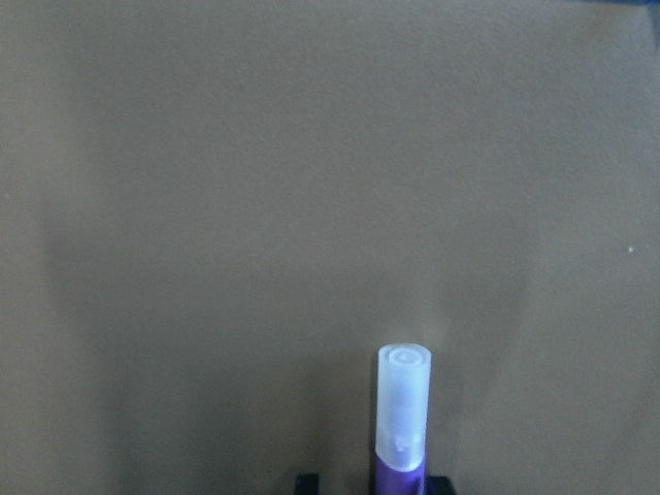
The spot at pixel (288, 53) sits 4.9 inches from the camera.
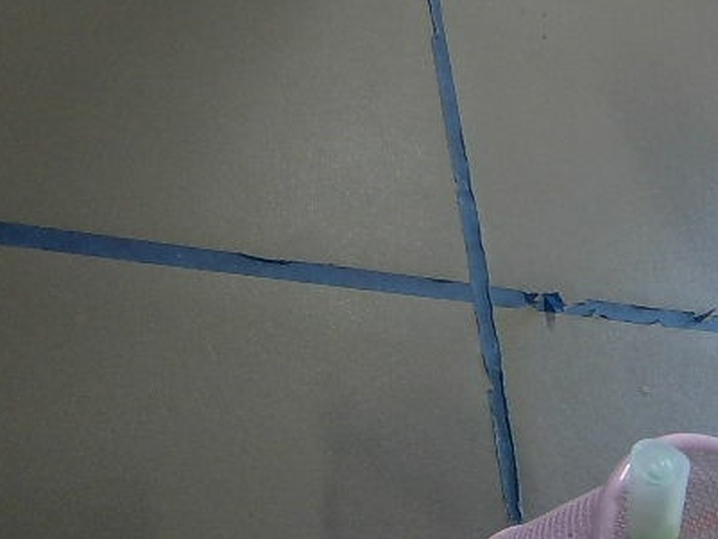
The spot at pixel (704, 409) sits 15.4 inches from the camera.
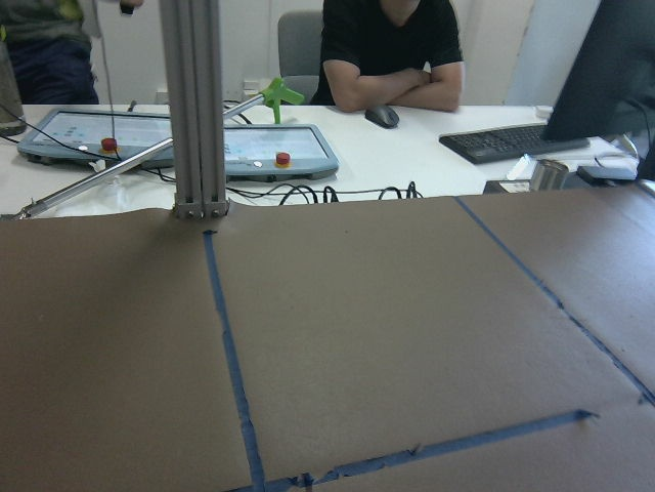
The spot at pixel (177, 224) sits 23.9 inches from the camera.
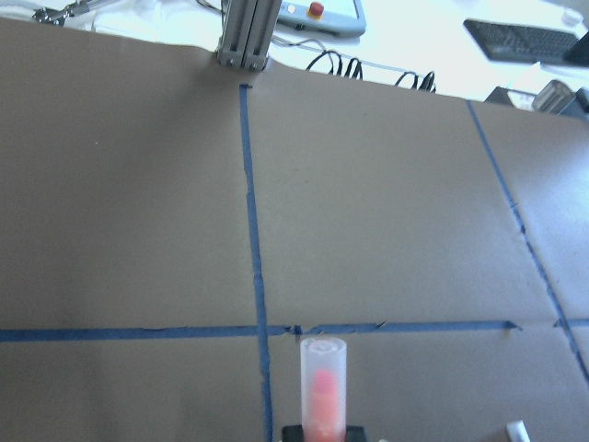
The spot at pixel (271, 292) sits 17.2 inches from the camera.
